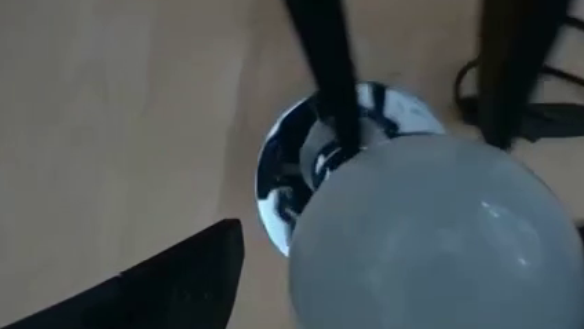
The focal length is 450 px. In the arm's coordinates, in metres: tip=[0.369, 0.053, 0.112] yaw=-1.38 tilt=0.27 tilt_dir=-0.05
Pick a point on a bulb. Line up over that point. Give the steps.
Bulb: pixel (438, 284)
Spot straight below the gripper: (390, 230)
Error right in the image: about 0.002 m
Error up in the image: about 0.001 m
Image right, in the arm's axes = (cos(yaw), sin(yaw)) = (cos(-1.38), sin(-1.38)) = (0.190, -0.982)
Image up, in the arm's axes = (-sin(yaw), cos(yaw)) = (0.982, 0.190)
Move = error right * image right + error up * image up = 0.002 * (0.190, -0.982) + 0.001 * (0.982, 0.190) = (0.001, -0.002) m
Goal = tip + move = (0.369, 0.053) + (0.001, -0.002) = (0.370, 0.051) m
Distance to move = sqrt(0.001^2 + (-0.002)^2) = 0.002 m
Already lined up (within 0.02 m)? 0.002 < 0.02, so yes
